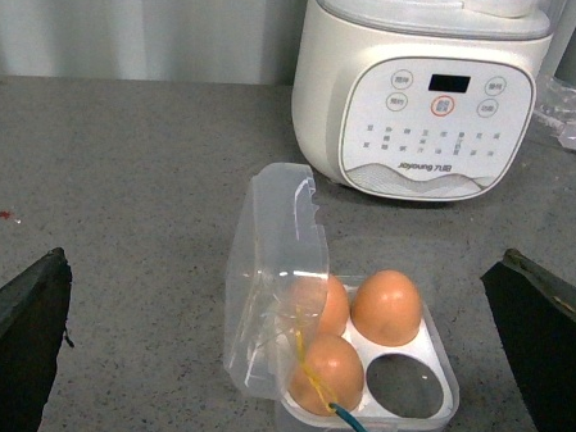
How far is the box @ 426,427 displaced sideways from the gripper fingers?
Right: 9.3 cm.
Based on the hand-eye camera, up or down to aim at the box @ 426,427?
Down.
